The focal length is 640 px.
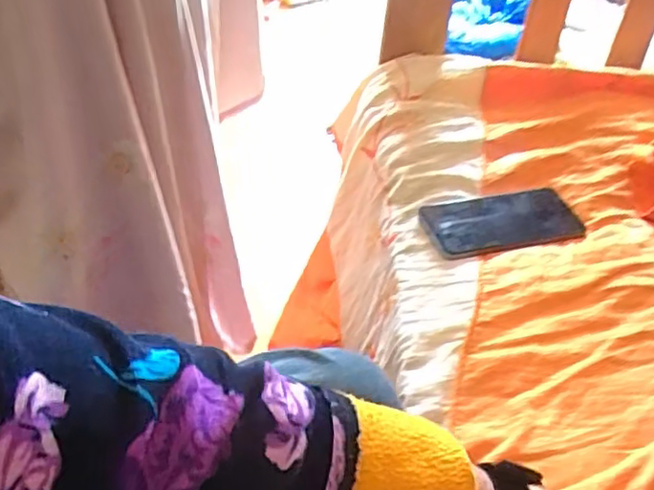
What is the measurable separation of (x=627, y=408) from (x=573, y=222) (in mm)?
233

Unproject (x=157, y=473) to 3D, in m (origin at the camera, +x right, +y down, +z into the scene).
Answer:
(-0.060, 0.080, 0.226)

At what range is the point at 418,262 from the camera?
0.627 metres

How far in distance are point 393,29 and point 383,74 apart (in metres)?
0.059

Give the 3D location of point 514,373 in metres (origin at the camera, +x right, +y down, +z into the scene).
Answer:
(0.151, 0.103, 0.517)

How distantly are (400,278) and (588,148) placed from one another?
321mm

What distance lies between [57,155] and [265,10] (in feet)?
5.200

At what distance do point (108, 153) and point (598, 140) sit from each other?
564 mm

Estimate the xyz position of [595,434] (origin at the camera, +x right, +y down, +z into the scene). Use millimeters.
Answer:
(198, 140, 476)

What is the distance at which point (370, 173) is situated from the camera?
761 mm

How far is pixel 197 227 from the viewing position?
703 millimetres

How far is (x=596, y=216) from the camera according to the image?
0.685m

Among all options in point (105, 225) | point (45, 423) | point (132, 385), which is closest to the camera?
point (45, 423)

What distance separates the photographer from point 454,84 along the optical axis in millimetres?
834

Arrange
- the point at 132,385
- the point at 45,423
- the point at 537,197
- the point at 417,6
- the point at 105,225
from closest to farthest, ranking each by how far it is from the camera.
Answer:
1. the point at 45,423
2. the point at 132,385
3. the point at 105,225
4. the point at 537,197
5. the point at 417,6

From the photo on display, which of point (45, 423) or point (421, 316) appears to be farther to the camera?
point (421, 316)

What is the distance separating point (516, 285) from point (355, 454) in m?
0.368

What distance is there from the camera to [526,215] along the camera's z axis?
2.208ft

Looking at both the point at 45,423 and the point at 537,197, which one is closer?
the point at 45,423

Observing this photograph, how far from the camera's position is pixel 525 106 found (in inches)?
32.48

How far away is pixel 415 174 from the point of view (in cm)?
71.2

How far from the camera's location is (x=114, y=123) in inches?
20.44

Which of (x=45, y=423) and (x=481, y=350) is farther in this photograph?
(x=481, y=350)
